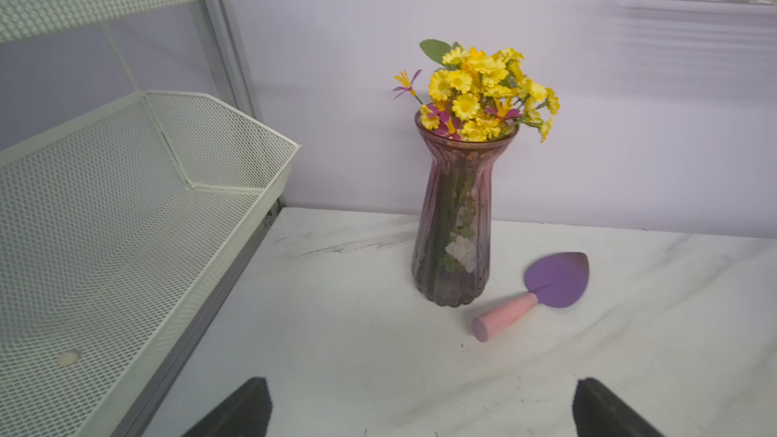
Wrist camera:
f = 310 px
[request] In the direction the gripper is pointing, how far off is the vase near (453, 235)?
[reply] 0.242 m
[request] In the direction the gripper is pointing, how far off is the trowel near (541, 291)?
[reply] 0.267 m
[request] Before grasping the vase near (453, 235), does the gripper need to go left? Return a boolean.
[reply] False
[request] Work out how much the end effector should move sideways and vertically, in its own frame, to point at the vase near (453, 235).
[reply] Right: 0.029 m and down: 0.084 m
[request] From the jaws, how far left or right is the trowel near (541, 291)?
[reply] Right: 0.151 m
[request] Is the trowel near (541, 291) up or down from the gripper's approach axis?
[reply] Down
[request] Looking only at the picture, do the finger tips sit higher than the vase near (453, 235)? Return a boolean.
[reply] False
